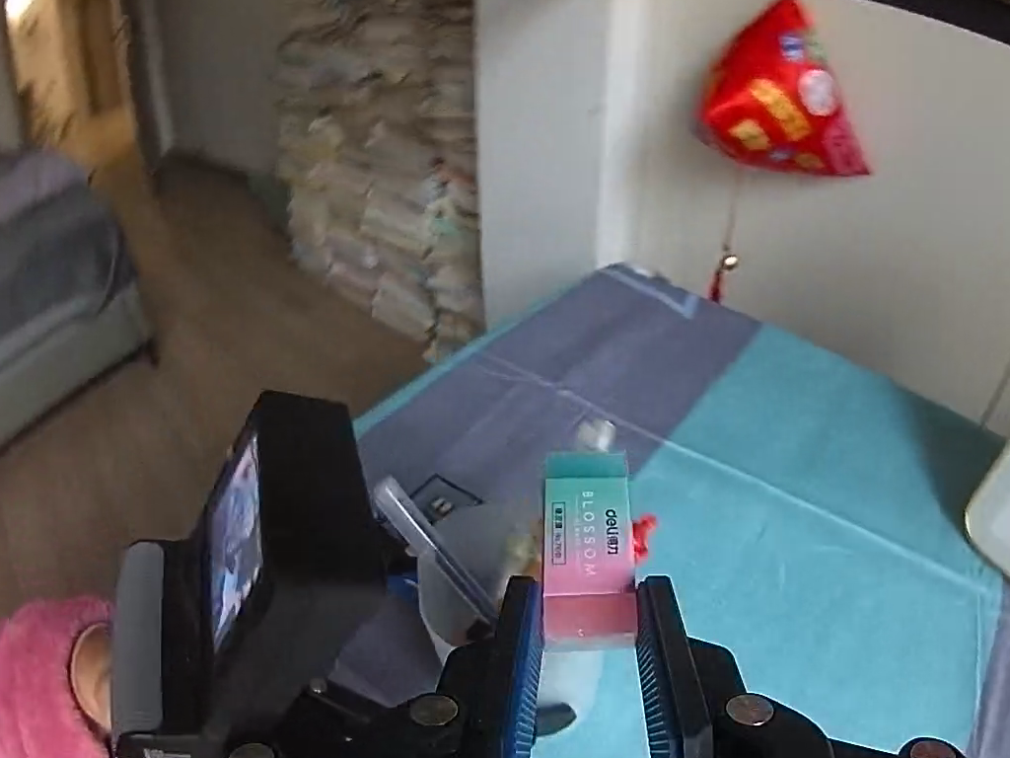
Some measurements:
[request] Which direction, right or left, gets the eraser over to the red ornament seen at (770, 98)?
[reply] right
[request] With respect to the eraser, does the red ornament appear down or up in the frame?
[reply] up
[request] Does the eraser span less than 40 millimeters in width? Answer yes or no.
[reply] yes
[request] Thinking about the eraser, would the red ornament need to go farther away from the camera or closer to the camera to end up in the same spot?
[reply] closer
